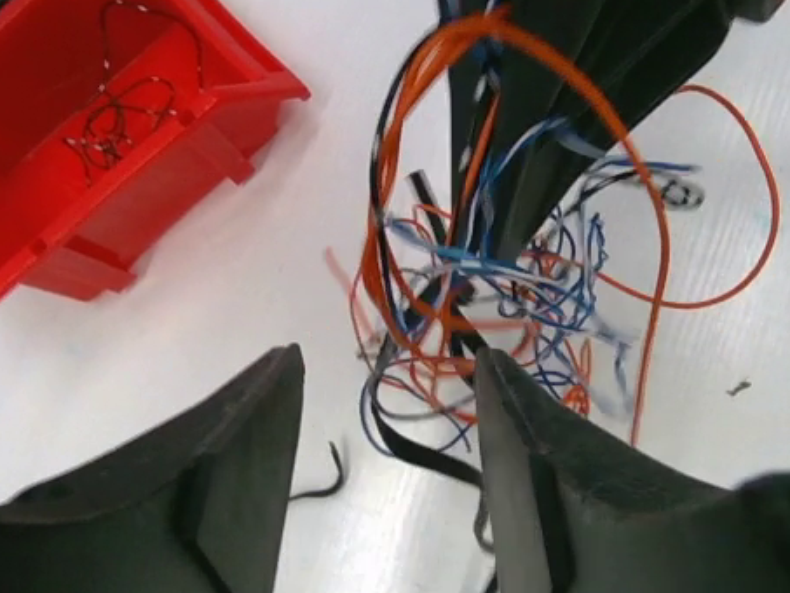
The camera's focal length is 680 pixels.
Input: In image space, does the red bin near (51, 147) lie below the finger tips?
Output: No
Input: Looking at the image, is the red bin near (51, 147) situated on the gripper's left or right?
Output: Left
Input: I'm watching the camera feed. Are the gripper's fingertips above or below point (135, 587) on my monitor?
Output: Above
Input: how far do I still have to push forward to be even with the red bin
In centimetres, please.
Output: Around 23.3cm
